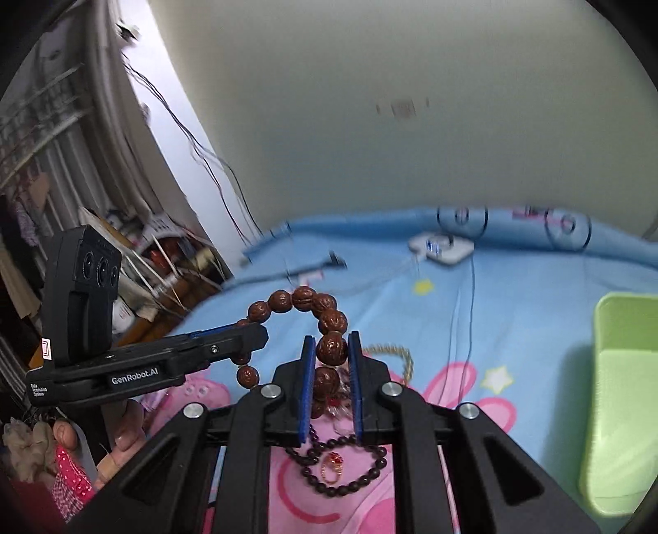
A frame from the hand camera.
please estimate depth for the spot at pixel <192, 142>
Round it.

57 centimetres

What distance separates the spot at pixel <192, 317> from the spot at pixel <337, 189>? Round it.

40 centimetres

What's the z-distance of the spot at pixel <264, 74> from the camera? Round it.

35 centimetres

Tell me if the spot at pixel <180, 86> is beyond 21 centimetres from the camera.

Yep

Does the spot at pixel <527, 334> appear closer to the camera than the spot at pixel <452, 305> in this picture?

Yep

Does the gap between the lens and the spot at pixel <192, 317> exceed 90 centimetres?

Nope

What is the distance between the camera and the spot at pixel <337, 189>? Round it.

45 centimetres

